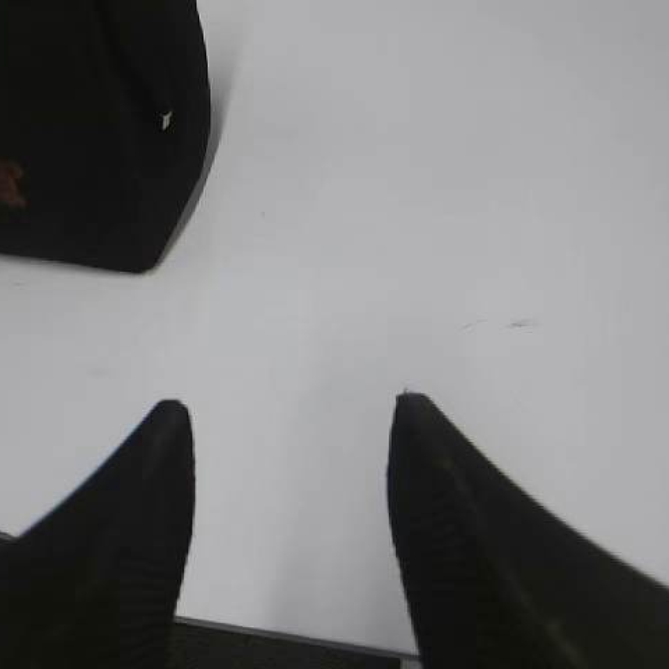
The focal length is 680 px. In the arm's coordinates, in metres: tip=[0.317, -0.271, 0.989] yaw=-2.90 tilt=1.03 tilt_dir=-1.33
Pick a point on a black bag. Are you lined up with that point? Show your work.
Black bag: pixel (82, 170)
Spot straight below the gripper: (285, 650)
Error right in the image ≈ -0.106 m
Error up in the image ≈ 0.222 m
Image right, in the arm's axes = (cos(yaw), sin(yaw)) = (cos(-2.90), sin(-2.90)) = (-0.971, -0.239)
Image up, in the arm's axes = (-sin(yaw), cos(yaw)) = (0.239, -0.971)
Move = error right × image right + error up × image up = -0.106 × (-0.971, -0.239) + 0.222 × (0.239, -0.971) = (0.156, -0.190) m
Goal = tip + move = (0.317, -0.271) + (0.156, -0.190) = (0.473, -0.461) m
Distance to move = √(0.156² + (-0.190)²) = 0.246 m
Lined up (within 0.02 m)? 0.246 ≥ 0.02, so no
